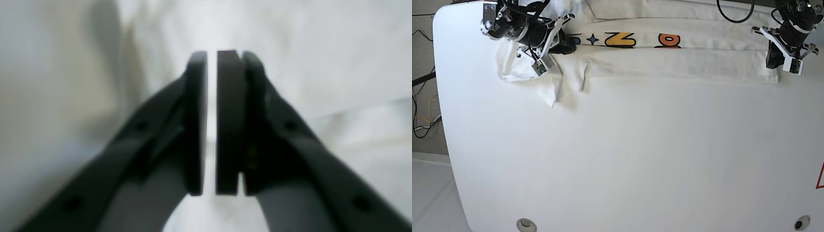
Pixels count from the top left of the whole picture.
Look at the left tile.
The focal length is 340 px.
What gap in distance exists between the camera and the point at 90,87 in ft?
0.573

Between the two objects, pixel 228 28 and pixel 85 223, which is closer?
pixel 85 223

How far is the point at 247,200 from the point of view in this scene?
0.161 metres

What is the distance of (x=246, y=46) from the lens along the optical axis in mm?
161

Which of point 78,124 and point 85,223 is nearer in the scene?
point 85,223

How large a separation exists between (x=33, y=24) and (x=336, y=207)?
0.179 m

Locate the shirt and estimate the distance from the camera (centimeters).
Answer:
[375, 54], 15.3 centimeters

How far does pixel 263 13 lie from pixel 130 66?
0.071 metres

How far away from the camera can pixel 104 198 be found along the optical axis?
65 millimetres

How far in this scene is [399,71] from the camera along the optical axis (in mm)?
152

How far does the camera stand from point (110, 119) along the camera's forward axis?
0.567ft

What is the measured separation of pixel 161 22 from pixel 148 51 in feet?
0.053

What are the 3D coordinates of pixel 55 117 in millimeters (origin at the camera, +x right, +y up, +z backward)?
(-78, 0, -178)

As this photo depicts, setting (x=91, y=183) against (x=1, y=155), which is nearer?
(x=91, y=183)

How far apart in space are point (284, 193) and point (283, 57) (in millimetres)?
91

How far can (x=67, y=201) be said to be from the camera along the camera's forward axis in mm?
65

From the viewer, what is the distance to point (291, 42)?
159 mm

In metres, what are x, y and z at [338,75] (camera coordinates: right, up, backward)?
(0.063, 0.019, -0.156)
